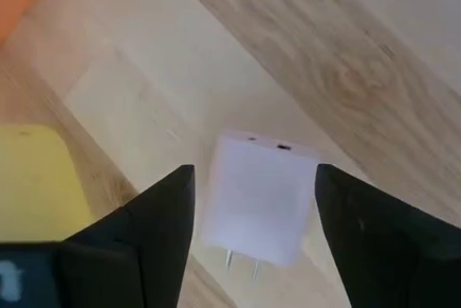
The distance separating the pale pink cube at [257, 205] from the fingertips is 0.02 m.
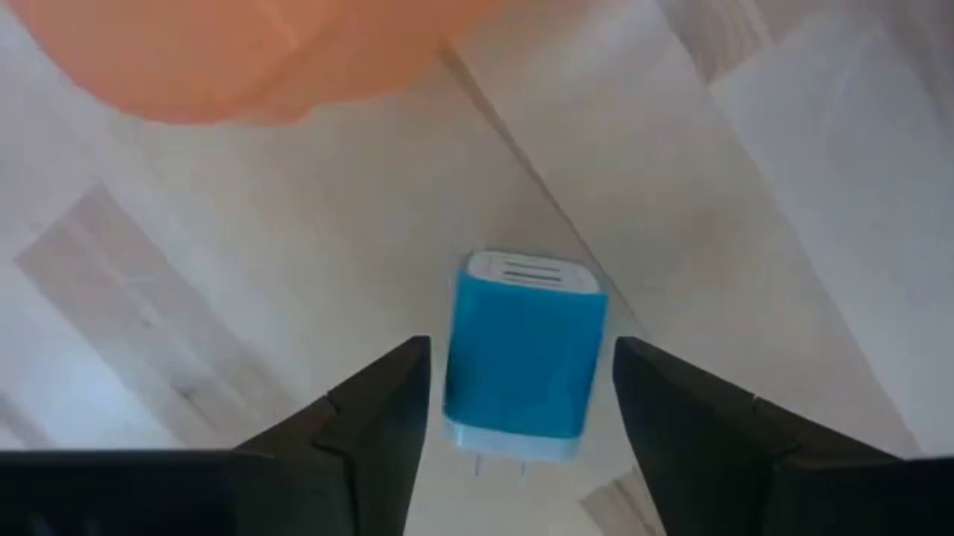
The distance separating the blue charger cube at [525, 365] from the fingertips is 0.01 m.
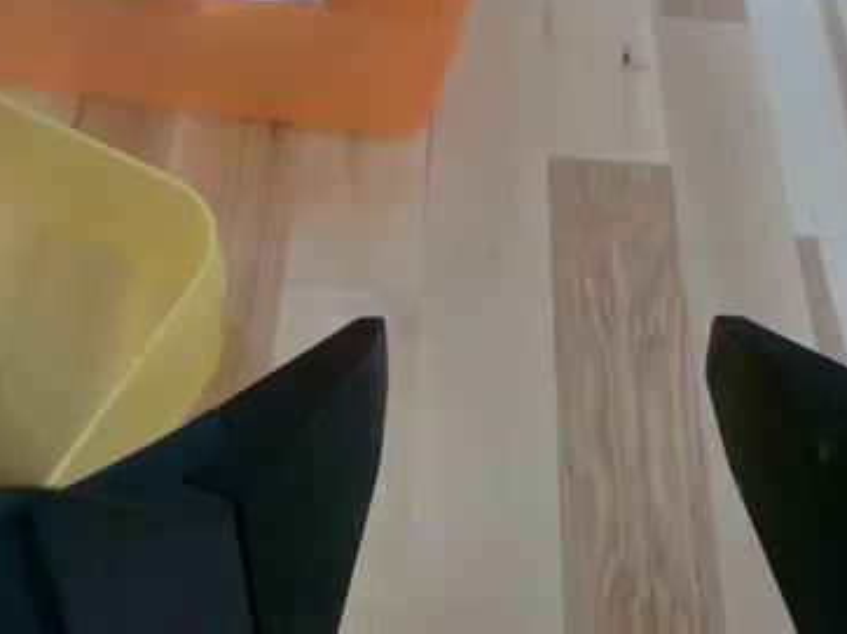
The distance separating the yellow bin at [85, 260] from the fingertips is 0.18 m.
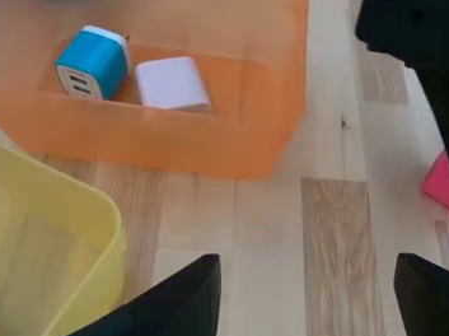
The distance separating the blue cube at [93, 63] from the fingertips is 0.22 m.
